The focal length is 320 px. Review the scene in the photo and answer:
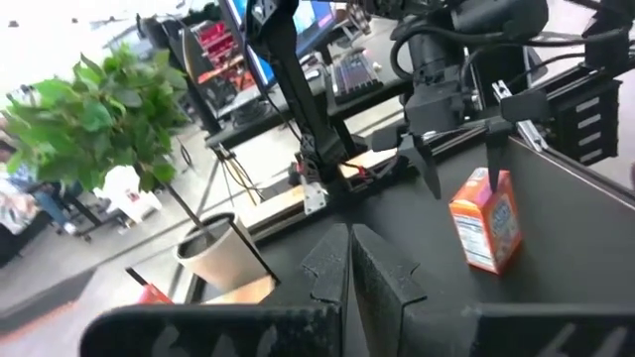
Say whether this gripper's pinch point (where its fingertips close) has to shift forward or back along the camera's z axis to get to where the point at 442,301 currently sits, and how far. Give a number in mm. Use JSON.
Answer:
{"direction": "back", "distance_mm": 52}

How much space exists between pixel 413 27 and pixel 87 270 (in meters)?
4.024

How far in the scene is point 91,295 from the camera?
2.825 meters

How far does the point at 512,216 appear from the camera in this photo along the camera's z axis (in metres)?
0.407

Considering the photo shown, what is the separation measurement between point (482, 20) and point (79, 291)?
12.442 feet

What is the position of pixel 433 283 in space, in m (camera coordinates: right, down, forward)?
(0.023, 0.021, 0.065)

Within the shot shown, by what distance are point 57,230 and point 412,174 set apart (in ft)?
19.148

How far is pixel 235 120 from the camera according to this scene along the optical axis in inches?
43.49

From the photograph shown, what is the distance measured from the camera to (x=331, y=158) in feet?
2.095

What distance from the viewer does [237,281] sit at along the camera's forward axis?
57.4cm

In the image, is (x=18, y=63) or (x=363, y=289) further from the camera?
(x=18, y=63)

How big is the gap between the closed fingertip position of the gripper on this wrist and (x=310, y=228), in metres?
0.585

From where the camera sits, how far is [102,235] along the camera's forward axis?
391.1 cm

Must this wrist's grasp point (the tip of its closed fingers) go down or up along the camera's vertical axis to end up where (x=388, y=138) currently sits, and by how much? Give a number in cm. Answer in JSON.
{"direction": "up", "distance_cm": 7.2}

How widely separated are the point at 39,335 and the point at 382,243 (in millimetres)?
3711

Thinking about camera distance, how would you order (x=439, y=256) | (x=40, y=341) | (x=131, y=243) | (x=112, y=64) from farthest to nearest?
(x=131, y=243) > (x=40, y=341) > (x=439, y=256) > (x=112, y=64)

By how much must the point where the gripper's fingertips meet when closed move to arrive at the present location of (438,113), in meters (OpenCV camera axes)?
(0.107, -0.087, 0.211)

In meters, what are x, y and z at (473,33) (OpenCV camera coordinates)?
(0.153, -0.148, 0.318)

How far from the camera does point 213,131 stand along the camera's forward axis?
1.133 metres

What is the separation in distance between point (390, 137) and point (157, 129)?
31.0 cm

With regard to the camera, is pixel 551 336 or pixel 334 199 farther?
pixel 334 199

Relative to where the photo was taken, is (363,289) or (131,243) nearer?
(363,289)

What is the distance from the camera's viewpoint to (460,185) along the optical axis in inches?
23.01

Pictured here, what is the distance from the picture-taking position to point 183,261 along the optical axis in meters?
0.544

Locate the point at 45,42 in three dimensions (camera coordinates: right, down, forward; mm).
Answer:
(-2915, -1476, 3369)

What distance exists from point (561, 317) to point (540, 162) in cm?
61.2

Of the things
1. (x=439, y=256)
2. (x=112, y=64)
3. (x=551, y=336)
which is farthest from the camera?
(x=439, y=256)
